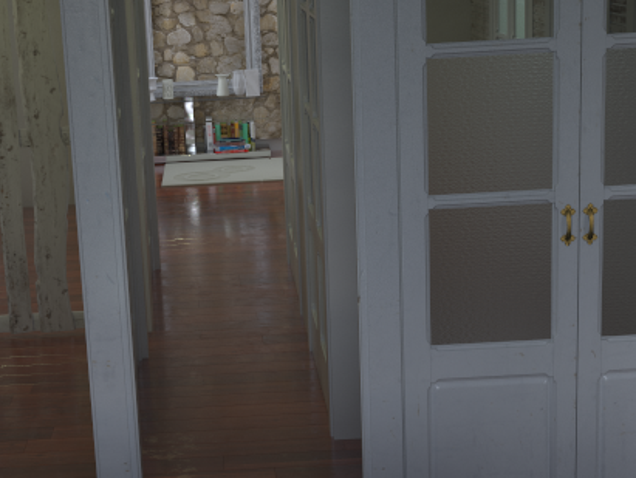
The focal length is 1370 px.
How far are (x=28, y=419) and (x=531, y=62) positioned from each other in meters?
2.82

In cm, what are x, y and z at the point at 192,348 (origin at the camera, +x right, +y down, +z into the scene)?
(-61, 53, 660)

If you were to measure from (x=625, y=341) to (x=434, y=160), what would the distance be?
79cm

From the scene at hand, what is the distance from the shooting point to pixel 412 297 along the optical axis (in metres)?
4.03

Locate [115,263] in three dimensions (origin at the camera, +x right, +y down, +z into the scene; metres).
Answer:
(-0.59, 0.07, 3.92)

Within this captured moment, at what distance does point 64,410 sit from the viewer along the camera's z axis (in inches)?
228

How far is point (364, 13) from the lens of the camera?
383 cm

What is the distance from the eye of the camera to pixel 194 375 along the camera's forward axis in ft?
20.4

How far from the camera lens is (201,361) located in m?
6.40

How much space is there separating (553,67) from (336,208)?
4.65 ft

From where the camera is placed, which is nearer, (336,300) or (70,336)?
(336,300)

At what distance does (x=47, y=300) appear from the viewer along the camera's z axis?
22.5ft

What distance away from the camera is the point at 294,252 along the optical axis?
7.58 metres

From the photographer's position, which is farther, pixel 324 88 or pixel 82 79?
pixel 324 88

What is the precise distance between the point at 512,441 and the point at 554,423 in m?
0.14

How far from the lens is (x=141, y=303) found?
6.42m

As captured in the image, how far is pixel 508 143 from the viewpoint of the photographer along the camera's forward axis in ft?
13.0

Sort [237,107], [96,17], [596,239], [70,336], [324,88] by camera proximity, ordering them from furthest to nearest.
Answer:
1. [237,107]
2. [70,336]
3. [324,88]
4. [596,239]
5. [96,17]

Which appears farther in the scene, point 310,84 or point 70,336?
point 70,336

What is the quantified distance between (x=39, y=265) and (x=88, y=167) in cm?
308

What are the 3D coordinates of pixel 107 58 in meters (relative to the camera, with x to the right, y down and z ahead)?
(-0.59, -0.51, 3.81)

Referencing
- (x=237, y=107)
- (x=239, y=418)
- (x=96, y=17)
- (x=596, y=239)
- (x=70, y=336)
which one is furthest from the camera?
(x=237, y=107)

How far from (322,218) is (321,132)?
34 centimetres
